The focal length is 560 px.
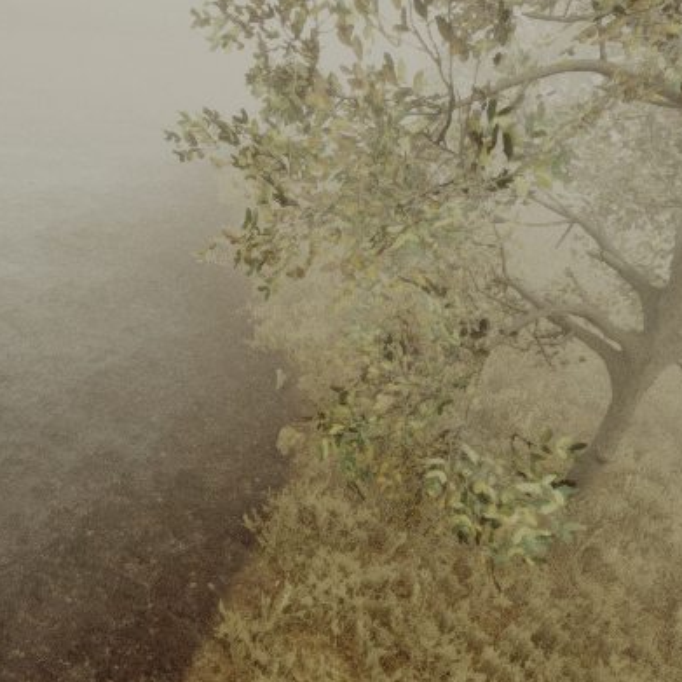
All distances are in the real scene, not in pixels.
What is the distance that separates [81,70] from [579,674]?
32.0 m

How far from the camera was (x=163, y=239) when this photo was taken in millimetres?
11235

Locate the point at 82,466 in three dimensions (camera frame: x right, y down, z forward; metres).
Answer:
(-2.77, 1.32, 5.85)

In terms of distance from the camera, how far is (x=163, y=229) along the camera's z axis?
1170 centimetres

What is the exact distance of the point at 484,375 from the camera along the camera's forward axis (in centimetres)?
838

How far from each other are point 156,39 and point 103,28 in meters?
9.58

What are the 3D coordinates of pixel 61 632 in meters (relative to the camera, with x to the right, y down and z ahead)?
(-2.23, 2.29, 4.43)

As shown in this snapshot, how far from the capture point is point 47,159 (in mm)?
14071

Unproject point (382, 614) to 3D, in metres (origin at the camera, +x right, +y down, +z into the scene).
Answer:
(0.34, 2.43, 5.22)

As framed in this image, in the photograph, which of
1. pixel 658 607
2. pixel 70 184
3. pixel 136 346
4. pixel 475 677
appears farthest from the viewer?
pixel 70 184

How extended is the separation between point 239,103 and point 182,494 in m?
27.3

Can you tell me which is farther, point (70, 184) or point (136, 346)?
point (70, 184)

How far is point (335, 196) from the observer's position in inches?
177

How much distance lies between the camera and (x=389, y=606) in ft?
17.0

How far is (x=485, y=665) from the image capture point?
5.06 m

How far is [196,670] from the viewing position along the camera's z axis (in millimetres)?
4462

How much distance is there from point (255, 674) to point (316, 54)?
15.3 feet

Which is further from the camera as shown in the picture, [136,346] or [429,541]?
[136,346]

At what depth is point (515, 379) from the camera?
8.95m

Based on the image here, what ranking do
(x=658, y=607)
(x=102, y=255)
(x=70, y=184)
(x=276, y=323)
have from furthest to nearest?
(x=70, y=184), (x=102, y=255), (x=276, y=323), (x=658, y=607)

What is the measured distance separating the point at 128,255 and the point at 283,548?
6991mm

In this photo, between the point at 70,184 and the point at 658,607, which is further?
the point at 70,184

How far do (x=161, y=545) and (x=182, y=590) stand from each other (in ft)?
1.70
